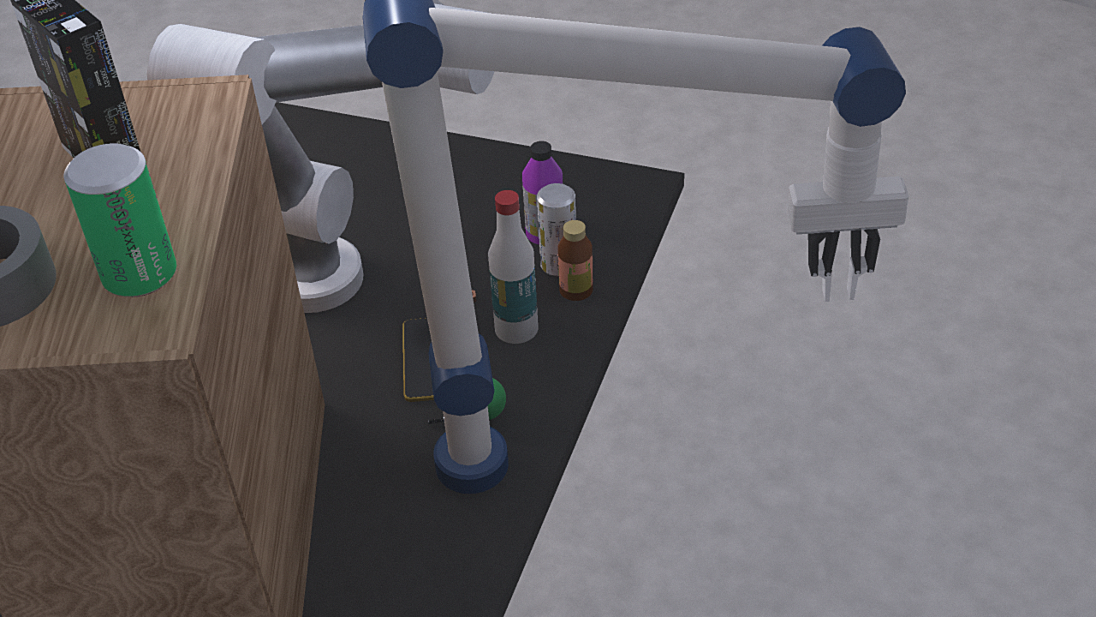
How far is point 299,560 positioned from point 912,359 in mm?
1697

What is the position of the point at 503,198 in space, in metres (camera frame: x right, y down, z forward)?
(-0.057, -0.139, 1.681)

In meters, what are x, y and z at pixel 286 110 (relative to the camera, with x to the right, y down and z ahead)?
(-0.440, -0.332, 2.240)

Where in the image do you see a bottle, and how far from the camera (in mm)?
(574, 262), 1827 mm

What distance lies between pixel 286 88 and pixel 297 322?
0.278 metres

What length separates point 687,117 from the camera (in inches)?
137.51

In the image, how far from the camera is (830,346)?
2.868 meters

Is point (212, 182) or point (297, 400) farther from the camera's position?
point (297, 400)

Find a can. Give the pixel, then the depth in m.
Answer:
(553,222), 1.841 m

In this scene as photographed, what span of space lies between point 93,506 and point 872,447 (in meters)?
1.789

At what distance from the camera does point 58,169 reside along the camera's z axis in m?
1.297

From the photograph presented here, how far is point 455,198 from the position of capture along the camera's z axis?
1.364m

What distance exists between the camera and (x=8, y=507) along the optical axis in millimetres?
1222

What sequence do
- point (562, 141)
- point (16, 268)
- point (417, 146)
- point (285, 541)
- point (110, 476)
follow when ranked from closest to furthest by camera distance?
point (16, 268) < point (110, 476) < point (417, 146) < point (285, 541) < point (562, 141)

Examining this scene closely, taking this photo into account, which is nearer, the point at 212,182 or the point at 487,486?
the point at 212,182

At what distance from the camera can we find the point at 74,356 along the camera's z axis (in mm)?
1108

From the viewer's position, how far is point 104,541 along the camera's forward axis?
1262 mm

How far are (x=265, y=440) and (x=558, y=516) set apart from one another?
1.261m

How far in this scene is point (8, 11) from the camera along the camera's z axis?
13.174 ft
